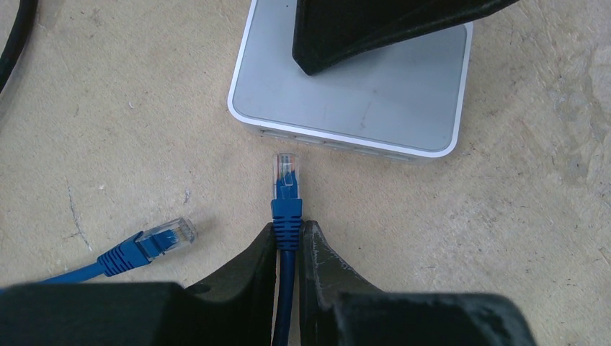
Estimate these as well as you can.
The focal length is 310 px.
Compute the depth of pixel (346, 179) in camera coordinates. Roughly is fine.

16 cm.

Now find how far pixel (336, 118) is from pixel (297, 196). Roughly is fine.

4 cm.

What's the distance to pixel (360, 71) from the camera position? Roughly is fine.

14 cm.

